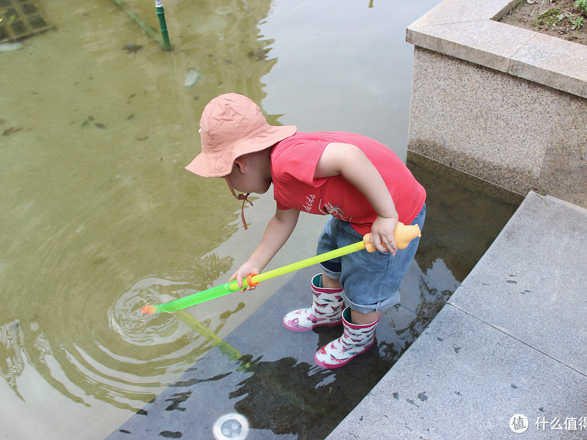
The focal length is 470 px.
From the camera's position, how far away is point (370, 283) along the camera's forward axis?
1.88 m

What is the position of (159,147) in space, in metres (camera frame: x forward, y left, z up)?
(3.62, 1.04, 0.56)

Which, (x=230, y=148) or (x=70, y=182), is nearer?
(x=230, y=148)

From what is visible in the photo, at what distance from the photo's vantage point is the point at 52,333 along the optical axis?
247cm

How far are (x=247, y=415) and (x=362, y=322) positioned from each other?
2.17 ft

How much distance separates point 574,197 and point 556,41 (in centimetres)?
88

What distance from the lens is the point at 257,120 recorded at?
1.58 meters

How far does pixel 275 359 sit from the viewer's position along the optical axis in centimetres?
229

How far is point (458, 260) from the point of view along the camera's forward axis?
2686mm

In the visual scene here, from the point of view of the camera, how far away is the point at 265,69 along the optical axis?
174 inches

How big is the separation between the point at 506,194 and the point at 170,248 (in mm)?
2150

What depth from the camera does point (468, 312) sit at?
2.20m

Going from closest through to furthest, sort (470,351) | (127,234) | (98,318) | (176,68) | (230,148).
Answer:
(230,148), (470,351), (98,318), (127,234), (176,68)

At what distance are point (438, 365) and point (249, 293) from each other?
111 centimetres

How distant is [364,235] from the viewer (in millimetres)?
1764

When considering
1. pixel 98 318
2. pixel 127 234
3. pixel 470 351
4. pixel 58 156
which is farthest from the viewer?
pixel 58 156

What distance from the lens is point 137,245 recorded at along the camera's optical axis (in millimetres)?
2911

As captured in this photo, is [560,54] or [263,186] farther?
[560,54]

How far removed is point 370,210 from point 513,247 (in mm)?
1185

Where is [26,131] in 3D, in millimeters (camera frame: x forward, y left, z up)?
(3786, 2182, 722)

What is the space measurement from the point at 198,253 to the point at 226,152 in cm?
140

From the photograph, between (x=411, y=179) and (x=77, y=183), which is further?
(x=77, y=183)

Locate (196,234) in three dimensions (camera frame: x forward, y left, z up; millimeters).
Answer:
(2983, 619, -96)
